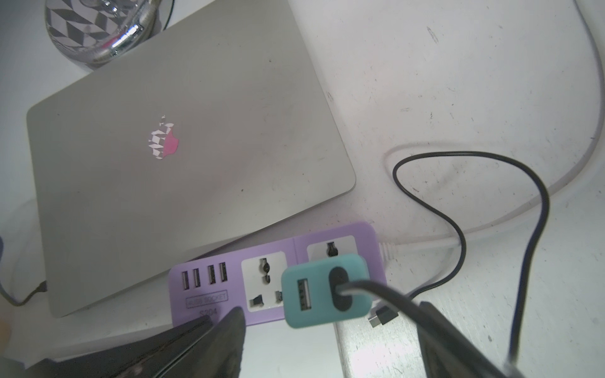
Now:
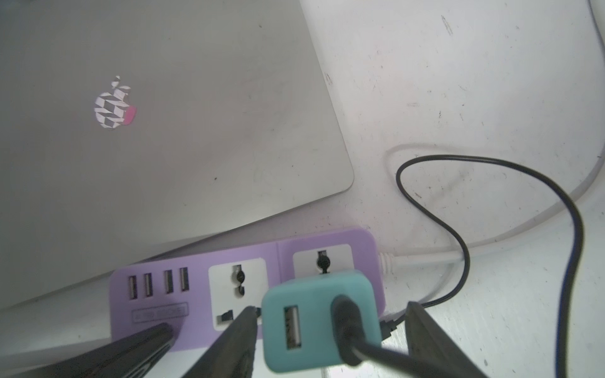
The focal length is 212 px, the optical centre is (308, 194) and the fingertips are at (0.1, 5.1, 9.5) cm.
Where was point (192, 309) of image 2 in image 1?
[230, 295]
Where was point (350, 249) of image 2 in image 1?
[354, 239]
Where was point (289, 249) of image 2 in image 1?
[303, 242]
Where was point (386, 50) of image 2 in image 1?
[378, 64]
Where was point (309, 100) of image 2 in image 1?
[313, 117]
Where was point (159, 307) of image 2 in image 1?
[206, 295]
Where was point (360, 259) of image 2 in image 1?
[363, 247]
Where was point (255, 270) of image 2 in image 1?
[277, 261]
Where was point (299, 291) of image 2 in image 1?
[308, 268]
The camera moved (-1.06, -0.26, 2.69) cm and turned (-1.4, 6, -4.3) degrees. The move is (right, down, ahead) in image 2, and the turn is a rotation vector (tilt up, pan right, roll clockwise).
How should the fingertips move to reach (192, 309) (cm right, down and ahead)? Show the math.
Match in image 1: (230, 295)
Lens distortion: small
With the camera's turn undone = (230, 295) rotated by (1.4, -6, 4.3) degrees = (197, 286)
Disparity in y = 286 − 309 = -23 px
Pixels from centre = 286 − 194 = 92 px
Depth = (focal length × move down − pixels from centre × move ahead) / disparity = (212 × (-0.26) − 92 × 2.69) / (-23) = (-55.12 − 247.48) / (-23) = -302.6 / (-23) = 13.2 cm
Right of the camera ≈ -7.3 cm
Down from the camera ≈ 6.7 cm
From the fingertips = (right, down, depth) − fingertips = (-7.3, 6.7, 13.2) − (0.1, 5.1, 9.5) = (-7.4, 1.6, 3.7) cm
Between the fingers? no
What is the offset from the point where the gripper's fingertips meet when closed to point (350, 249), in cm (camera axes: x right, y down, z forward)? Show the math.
Match in image 1: (354, 239)
Lens distortion: small
With the camera's turn undone = (354, 239) rotated by (1.4, -6, 4.3) degrees = (328, 235)
Disparity in x = 328 − 350 = -22 px
Pixels from centre = 328 − 308 = 20 px
Depth = (focal length × move right − pixels from centre × move ahead) / disparity = (212 × (-1.06) − 20 × 2.69) / (-22) = (-224.72 − 53.8) / (-22) = -278.52 / (-22) = 12.7 cm
Right of the camera ≈ 2.5 cm
Down from the camera ≈ 3.1 cm
From the fingertips = (right, down, depth) − fingertips = (2.5, 3.1, 12.7) − (0.1, 5.1, 9.5) = (2.4, -2.0, 3.2) cm
Between the fingers? no
